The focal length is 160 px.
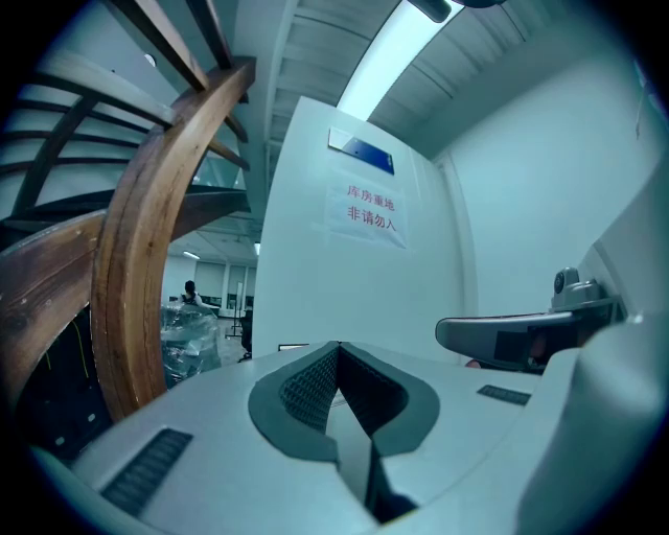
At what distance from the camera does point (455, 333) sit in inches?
4.10

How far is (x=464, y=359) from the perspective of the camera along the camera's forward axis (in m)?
0.551

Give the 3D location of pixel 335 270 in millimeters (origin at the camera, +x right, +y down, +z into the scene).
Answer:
(-4, 7, 380)

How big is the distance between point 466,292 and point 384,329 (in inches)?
20.33

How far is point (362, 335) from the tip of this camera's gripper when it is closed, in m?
0.309

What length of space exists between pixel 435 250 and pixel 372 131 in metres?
0.551

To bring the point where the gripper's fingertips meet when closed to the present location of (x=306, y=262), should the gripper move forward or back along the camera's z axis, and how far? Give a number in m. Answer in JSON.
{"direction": "forward", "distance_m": 0.246}

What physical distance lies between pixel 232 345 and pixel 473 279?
4.183 m

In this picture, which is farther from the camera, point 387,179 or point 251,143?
point 251,143

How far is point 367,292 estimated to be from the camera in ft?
1.341

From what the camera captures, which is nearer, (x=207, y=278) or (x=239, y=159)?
(x=239, y=159)

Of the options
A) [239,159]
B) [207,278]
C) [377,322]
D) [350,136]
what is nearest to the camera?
[377,322]

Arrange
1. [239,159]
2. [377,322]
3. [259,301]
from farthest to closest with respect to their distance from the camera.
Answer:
1. [239,159]
2. [377,322]
3. [259,301]

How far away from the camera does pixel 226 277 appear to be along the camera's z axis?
126.30 inches

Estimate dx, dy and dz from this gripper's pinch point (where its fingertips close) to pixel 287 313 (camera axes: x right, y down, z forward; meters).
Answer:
(-0.113, 0.048, 0.214)

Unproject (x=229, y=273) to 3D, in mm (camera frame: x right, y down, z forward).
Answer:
(-2471, 142, 3241)

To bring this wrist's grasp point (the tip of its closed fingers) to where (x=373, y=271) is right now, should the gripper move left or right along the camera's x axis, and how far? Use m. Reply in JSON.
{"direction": "right", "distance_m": 0.093}

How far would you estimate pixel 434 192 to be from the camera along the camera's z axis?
0.629 meters

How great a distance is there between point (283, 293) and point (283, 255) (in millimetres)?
82

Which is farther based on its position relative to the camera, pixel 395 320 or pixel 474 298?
pixel 474 298

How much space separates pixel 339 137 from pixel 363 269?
0.450 metres

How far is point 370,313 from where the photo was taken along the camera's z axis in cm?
40.5

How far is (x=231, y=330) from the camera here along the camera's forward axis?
3.359 metres

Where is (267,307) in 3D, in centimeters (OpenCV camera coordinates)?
(-14.5, 8.5, 30.9)

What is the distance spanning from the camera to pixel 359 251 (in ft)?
1.358

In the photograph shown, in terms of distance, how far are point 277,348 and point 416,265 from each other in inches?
18.73

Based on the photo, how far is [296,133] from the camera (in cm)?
38.9
